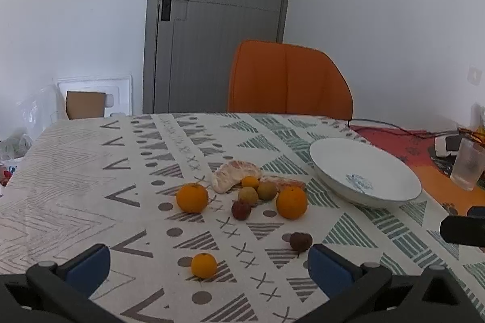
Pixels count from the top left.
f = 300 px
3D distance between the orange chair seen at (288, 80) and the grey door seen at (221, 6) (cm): 96
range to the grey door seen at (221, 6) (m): 1.61
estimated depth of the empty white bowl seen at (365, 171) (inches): 19
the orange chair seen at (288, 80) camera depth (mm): 975
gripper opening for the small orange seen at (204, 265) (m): 0.03
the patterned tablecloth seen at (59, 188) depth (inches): 15
